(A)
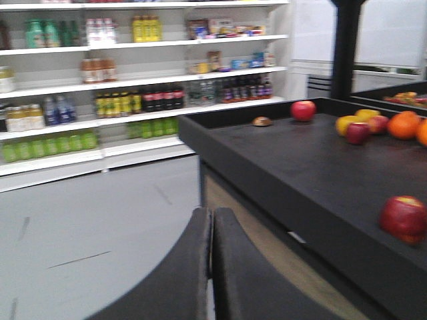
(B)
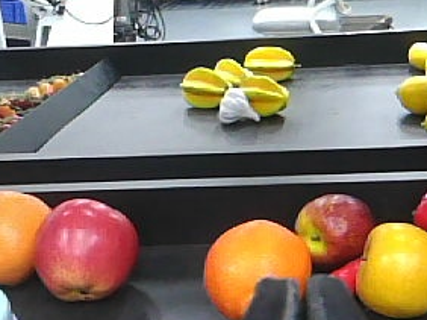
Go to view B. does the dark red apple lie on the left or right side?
Left.
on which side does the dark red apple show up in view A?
Right.
